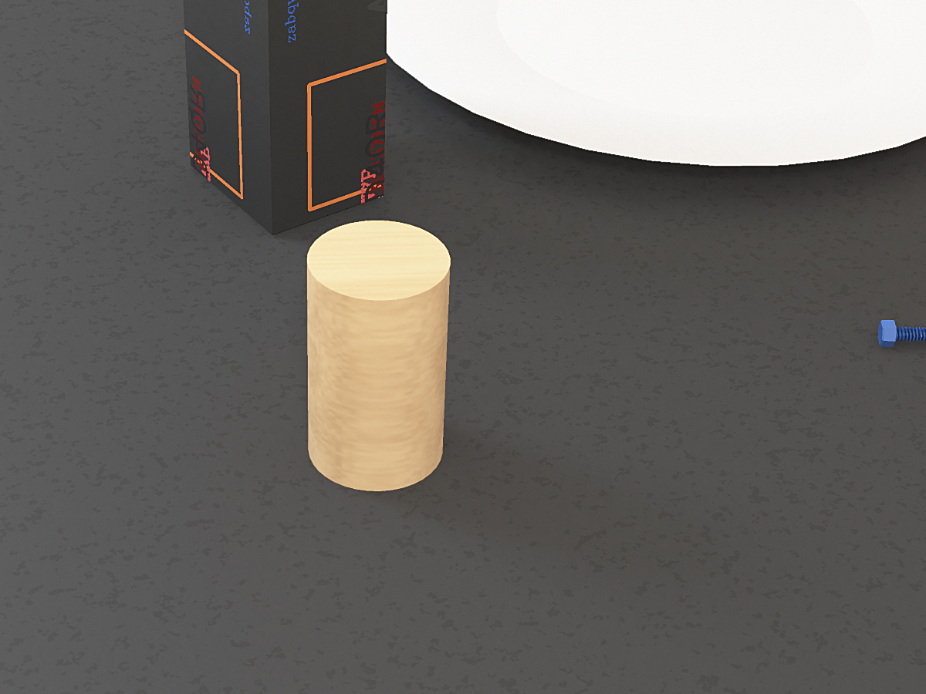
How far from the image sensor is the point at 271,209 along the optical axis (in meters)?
0.606

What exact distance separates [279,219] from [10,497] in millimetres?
132

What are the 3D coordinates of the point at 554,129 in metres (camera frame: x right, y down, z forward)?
(0.027, -0.065, 0.639)

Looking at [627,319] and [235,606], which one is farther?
[627,319]

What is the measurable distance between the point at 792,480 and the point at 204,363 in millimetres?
155

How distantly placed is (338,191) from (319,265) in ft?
0.398

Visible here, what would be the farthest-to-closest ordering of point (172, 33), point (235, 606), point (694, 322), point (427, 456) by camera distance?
point (172, 33)
point (694, 322)
point (427, 456)
point (235, 606)

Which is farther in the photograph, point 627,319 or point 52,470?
point 627,319

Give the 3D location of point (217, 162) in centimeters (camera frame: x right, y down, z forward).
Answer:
(-7.1, -5.4, 62.4)

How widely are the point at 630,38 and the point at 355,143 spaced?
0.136 metres

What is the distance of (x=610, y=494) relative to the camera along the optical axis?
525 millimetres

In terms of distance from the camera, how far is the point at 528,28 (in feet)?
2.334

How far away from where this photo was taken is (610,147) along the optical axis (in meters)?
0.630

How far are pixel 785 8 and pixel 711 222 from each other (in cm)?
13.6

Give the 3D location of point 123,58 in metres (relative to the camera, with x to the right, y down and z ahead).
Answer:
(-0.110, -0.093, 0.693)

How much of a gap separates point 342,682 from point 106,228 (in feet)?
0.635

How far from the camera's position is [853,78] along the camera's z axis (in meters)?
0.692

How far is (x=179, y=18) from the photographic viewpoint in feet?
2.350

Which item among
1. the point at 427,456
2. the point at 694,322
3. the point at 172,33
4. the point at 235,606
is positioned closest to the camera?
the point at 235,606

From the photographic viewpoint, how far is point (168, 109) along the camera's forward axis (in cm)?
66.7

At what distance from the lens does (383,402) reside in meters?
0.507

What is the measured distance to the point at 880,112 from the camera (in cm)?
65.9
